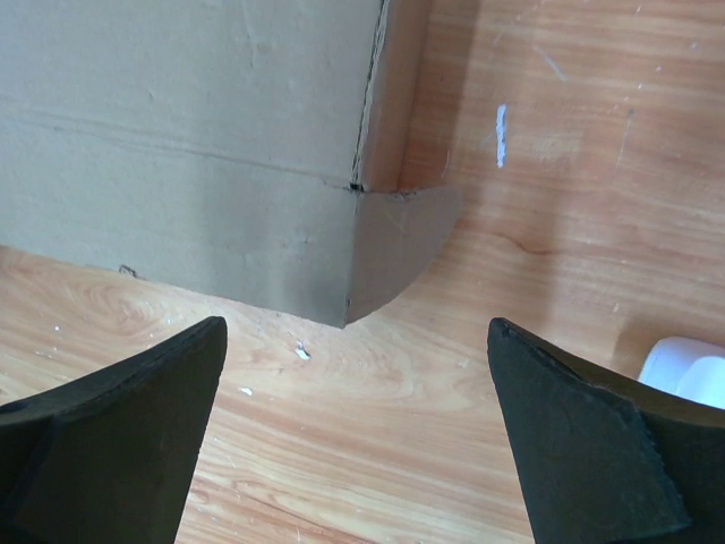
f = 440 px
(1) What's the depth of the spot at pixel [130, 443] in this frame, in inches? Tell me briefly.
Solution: The spot at pixel [130, 443] sits 3.5 in from the camera.
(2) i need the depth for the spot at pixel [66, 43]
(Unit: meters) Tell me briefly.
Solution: Measured from the camera, the spot at pixel [66, 43] is 0.166 m away.
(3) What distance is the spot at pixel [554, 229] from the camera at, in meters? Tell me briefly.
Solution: The depth of the spot at pixel [554, 229] is 0.194 m.
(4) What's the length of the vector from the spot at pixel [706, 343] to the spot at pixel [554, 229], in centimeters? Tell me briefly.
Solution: Between the spot at pixel [706, 343] and the spot at pixel [554, 229], the distance is 7.6 cm.
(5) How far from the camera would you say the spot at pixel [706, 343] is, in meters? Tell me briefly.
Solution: The spot at pixel [706, 343] appears at a camera distance of 0.180 m.
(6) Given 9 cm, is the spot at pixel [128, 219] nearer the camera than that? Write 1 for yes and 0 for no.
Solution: 0
